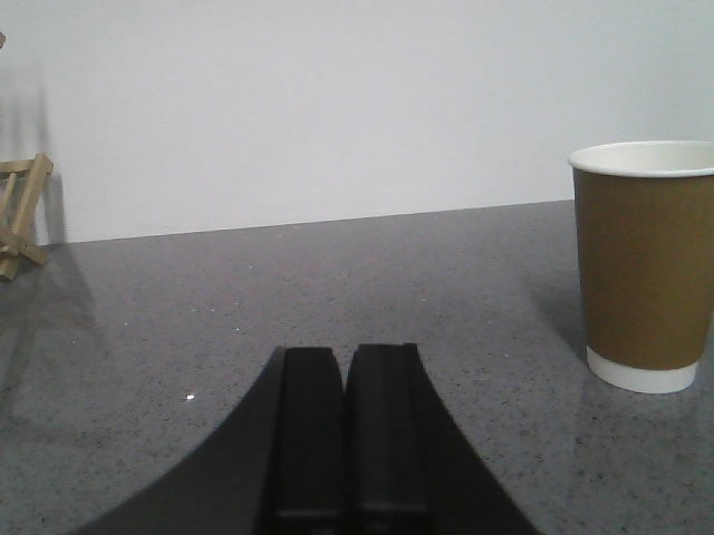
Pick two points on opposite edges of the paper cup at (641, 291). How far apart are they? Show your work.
Real size ~ 14.7 cm
Opposite edges: (641, 142), (641, 392)
Size in pixels = 392 - 142 = 250 px
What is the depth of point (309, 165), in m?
0.689
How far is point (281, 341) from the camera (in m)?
0.411
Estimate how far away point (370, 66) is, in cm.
65.4
